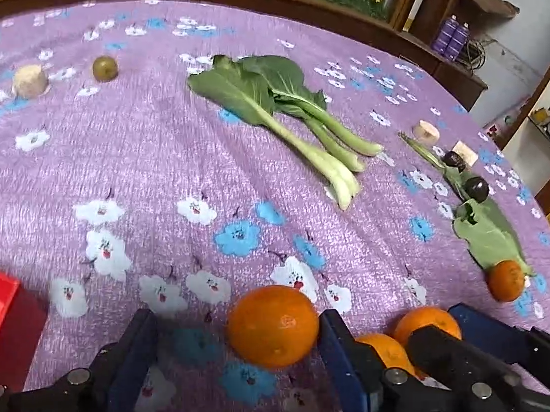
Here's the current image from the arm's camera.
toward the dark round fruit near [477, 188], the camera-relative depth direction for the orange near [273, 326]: farther
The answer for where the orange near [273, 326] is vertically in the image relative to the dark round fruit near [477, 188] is down.
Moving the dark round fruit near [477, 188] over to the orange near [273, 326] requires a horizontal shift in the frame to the left.
